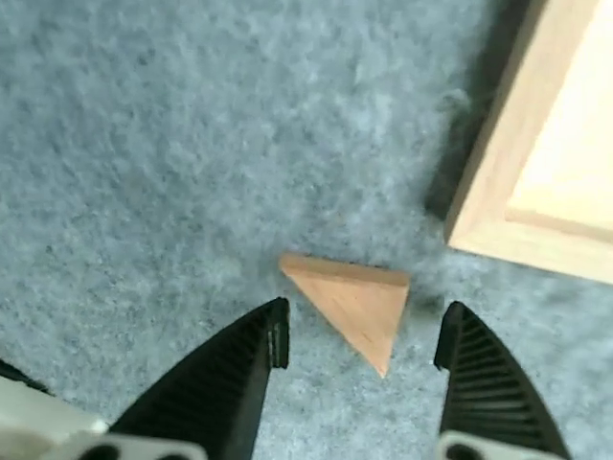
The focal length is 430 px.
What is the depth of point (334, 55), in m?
0.094
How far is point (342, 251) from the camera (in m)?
0.119
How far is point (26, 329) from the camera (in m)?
0.152
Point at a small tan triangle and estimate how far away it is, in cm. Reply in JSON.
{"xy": [350, 292], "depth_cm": 11.6}
